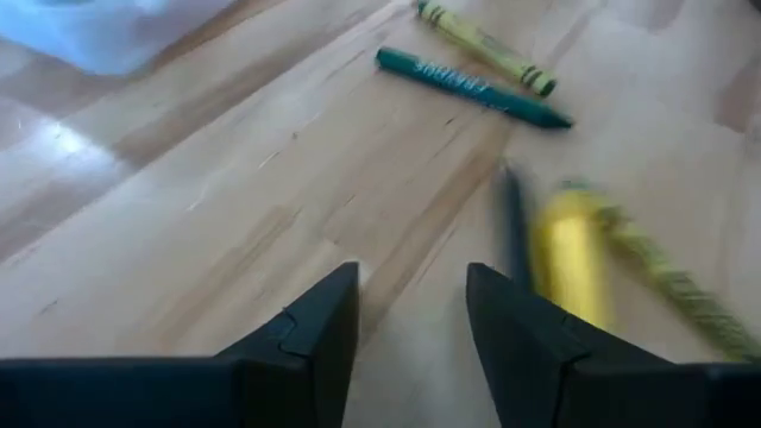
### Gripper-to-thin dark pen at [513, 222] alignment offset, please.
33 mm to the right and 10 mm up.

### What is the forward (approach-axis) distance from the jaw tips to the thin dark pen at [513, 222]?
About 24 mm.

